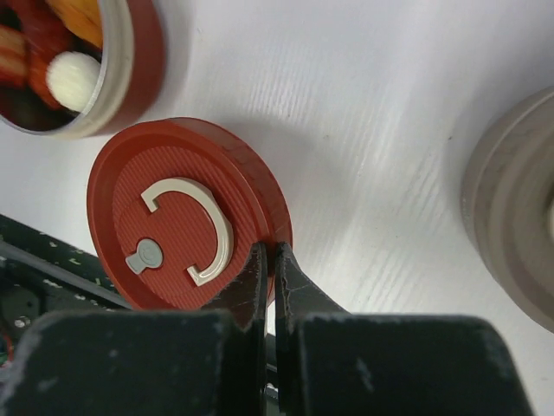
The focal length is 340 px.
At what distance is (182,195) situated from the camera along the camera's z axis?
0.515 feet

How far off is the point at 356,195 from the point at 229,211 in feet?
0.307

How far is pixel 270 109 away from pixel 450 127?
0.348 ft

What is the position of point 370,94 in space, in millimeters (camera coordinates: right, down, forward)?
(55, -66, 196)

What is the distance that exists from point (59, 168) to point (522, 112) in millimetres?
312

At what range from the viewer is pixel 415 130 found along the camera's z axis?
0.636 feet

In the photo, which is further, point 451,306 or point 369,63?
point 451,306

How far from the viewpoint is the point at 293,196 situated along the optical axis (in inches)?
8.81

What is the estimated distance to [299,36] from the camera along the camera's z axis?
0.198 meters

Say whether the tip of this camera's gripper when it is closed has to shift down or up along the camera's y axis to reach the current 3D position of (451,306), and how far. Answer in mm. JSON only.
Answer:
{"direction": "down", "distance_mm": 45}

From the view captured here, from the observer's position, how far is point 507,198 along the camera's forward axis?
0.139 m

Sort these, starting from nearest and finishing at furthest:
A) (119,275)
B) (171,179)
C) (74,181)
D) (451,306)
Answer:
(171,179), (119,275), (451,306), (74,181)

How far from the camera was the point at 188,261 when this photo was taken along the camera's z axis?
0.550ft

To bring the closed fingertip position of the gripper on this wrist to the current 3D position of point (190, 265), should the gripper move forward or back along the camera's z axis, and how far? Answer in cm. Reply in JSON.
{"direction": "forward", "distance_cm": 1.9}

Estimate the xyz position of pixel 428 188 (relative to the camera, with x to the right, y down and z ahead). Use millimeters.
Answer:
(90, -12, 200)

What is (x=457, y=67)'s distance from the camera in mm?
180

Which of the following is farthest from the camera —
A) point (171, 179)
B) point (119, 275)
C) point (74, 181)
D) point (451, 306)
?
point (74, 181)

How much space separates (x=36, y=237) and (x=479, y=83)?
36.6 cm

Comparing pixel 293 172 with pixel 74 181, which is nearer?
pixel 293 172

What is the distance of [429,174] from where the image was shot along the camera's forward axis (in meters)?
0.198

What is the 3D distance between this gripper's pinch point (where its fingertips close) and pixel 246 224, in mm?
16

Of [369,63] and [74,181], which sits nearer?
[369,63]

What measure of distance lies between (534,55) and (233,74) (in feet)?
0.541

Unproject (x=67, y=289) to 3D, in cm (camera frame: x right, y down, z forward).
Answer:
(-18.9, 7.3, 30.2)

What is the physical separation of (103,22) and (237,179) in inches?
4.57

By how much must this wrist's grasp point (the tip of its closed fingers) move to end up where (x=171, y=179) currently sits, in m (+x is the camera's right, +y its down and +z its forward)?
(-0.046, -0.030, 0.005)

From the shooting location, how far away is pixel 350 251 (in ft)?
0.731
